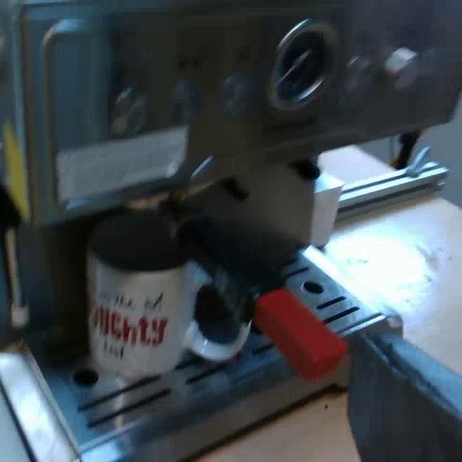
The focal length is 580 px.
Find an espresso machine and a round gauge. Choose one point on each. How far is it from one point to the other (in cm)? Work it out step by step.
Espresso machine: pixel (164, 105), depth ≈ 27.9 cm
Round gauge: pixel (303, 65), depth ≈ 31.2 cm
Offset in the image plane ≈ 8.0 cm
Depth offset = 31.2 - 27.9 = 3.3 cm
Total distance = √(offset in the image plane² + depth offset²) = √(8.0² + 3.3²) = 8.7 cm
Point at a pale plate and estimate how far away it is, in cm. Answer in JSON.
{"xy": [120, 164], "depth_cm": 28.4}
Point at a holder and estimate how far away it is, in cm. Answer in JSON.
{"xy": [231, 256], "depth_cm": 31.3}
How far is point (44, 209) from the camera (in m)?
0.277
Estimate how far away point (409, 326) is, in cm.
56.6
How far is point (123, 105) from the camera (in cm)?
26.8
